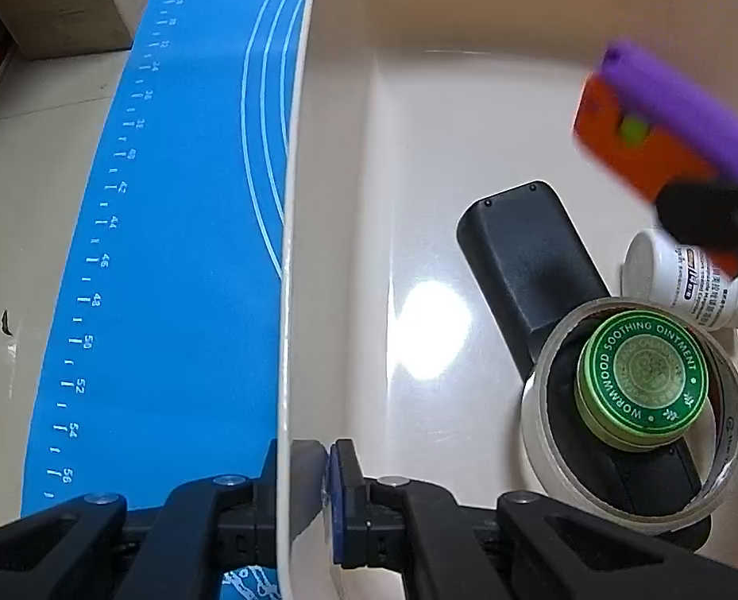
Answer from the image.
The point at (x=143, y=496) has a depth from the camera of 8.4 inches.
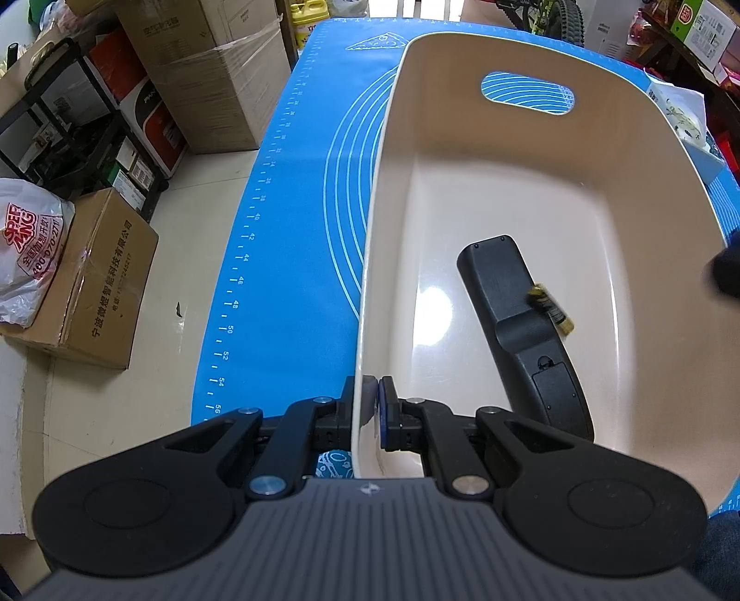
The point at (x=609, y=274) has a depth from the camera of 9.1 inches.
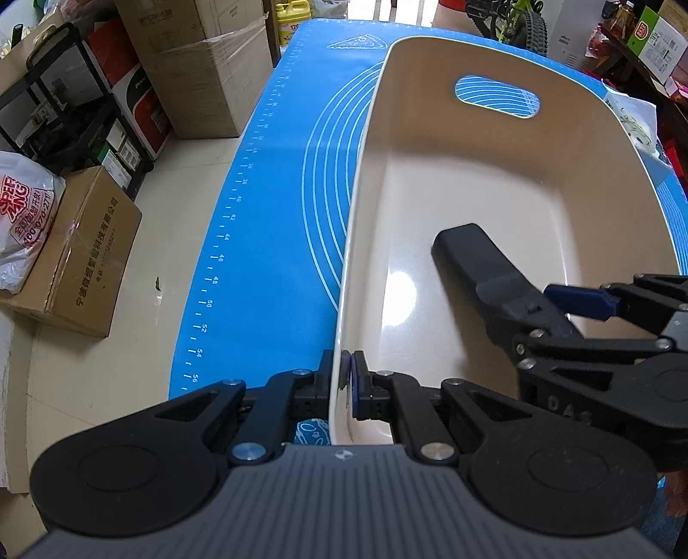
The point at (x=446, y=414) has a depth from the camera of 3.3 inches.
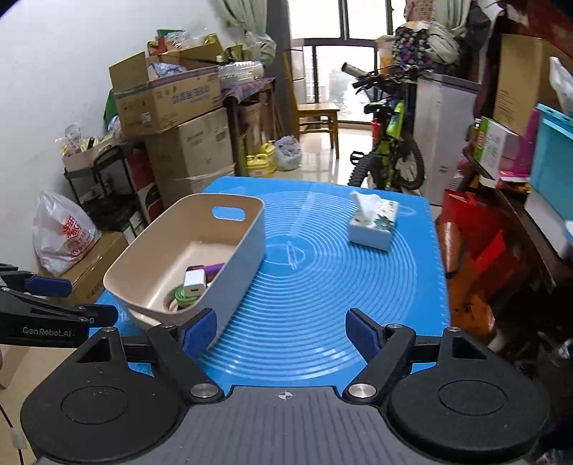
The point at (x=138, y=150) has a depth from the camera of 43.9 inches.
